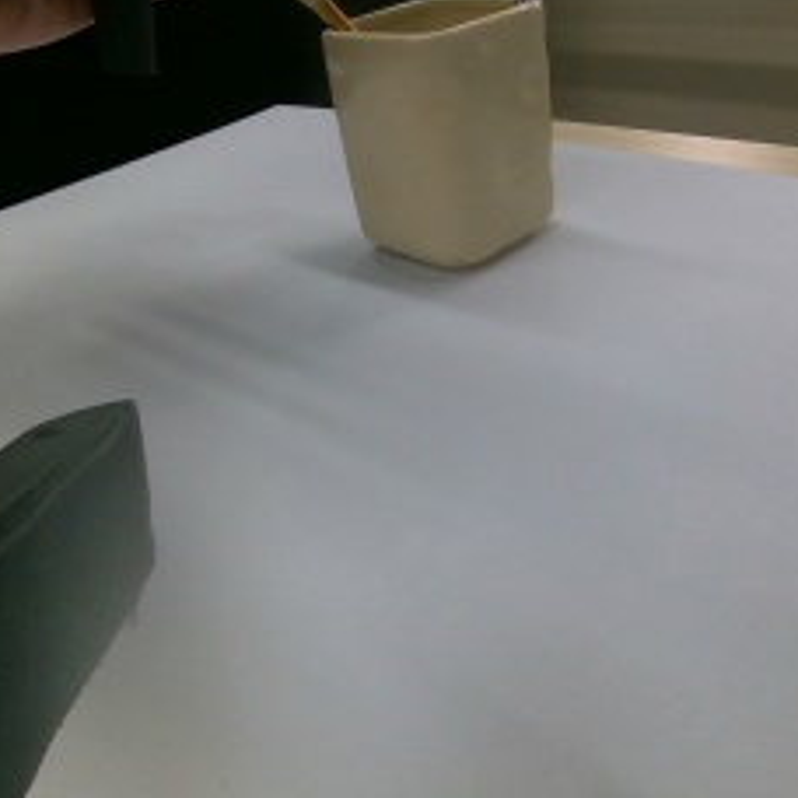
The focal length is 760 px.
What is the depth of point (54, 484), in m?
0.071
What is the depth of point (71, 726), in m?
0.190
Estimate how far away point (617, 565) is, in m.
0.208
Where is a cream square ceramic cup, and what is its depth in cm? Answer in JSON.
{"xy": [435, 71], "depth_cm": 31.0}
